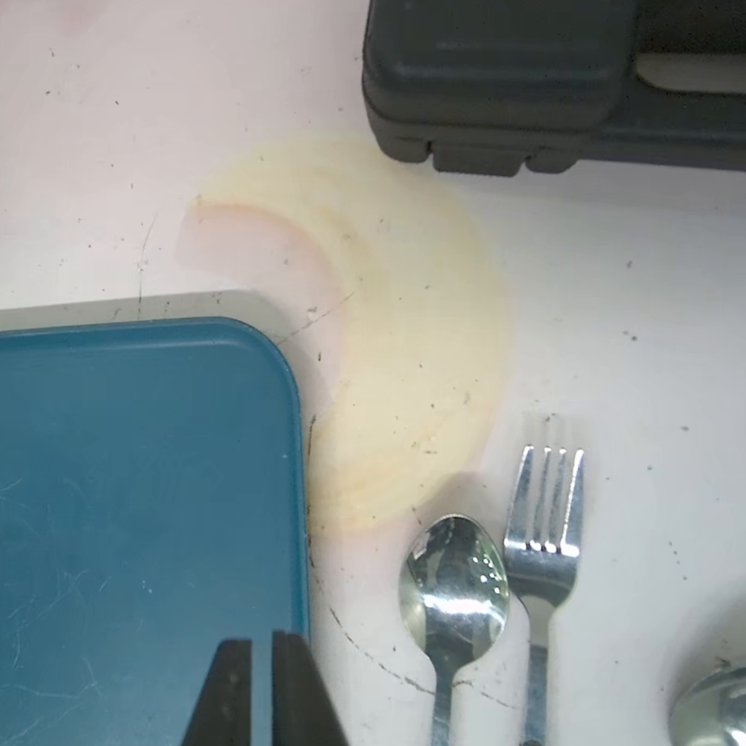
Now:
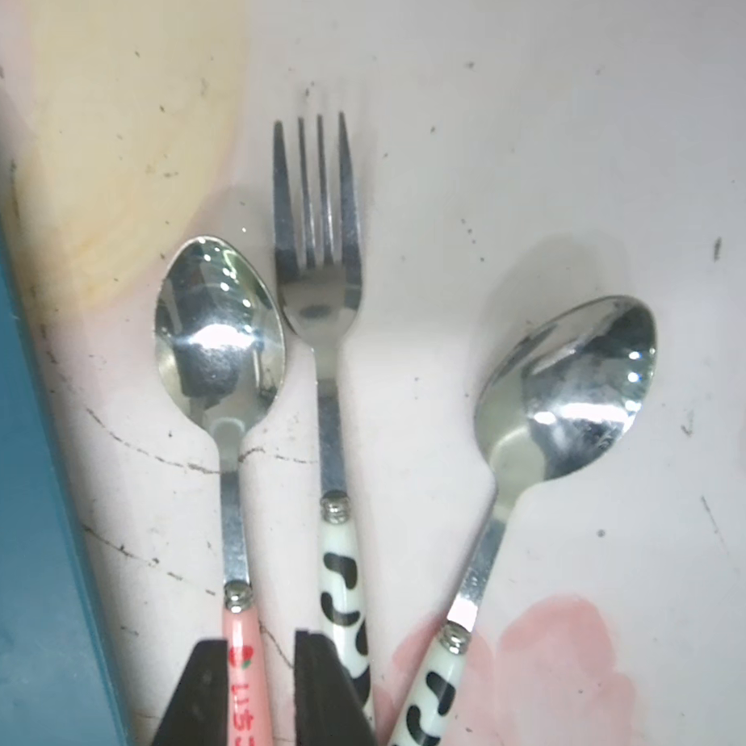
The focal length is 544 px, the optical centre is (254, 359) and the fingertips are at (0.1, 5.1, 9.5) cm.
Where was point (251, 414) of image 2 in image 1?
[471, 656]
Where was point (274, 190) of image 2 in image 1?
[514, 486]
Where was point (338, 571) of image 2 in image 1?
out of view
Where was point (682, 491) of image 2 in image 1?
out of view
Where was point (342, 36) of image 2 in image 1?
[581, 387]
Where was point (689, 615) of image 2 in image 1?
out of view
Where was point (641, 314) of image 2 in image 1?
out of view
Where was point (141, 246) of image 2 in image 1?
[398, 498]
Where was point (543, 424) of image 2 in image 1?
[736, 740]
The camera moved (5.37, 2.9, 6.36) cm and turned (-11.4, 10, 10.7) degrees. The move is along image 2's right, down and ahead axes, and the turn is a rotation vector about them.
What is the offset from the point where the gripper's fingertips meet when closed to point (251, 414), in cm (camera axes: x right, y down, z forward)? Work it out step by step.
Same point in image 1: (471, 656)
Lens distortion: small
With the camera's turn undone = (471, 656) rotated by (11.4, -10, -10.7) degrees = (391, 486)
Parallax in x = 391 - 251 = 140 px
Pixels from centre = 391 - 254 = 137 px
Depth = (focal length × move right - pixels from centre × move ahead) / parallax = (544 × 5.37 - 137 × 6.36) / 140 = (2921.28 - 871.32) / 140 = 2049.96 / 140 = 14.6 cm
Right of the camera = (x - centre x) × depth / focal length = (251 - 254) × 14.6 / 544 = -0.1 cm
Down from the camera = (y - centre y) × depth / focal length = (414 - 359) × 14.6 / 544 = 1.5 cm
Offset = (right, down, depth) - fingertips = (-0.1, 1.5, 14.6) - (0.1, 5.1, 9.5) = (-0.2, -3.6, 5.1) cm
Between the fingers? no
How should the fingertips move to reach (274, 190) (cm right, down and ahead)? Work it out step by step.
Same point in image 1: (514, 486)
Lens distortion: small, but non-square pixels can throw off triangulation
Depth ≈ 14.4 cm
Right of the camera ≈ 0.5 cm
Down from the camera ≈ -4.2 cm
Offset = (right, down, depth) - fingertips = (0.5, -4.2, 14.4) - (0.1, 5.1, 9.5) = (0.4, -9.3, 4.9) cm
Between the fingers? no
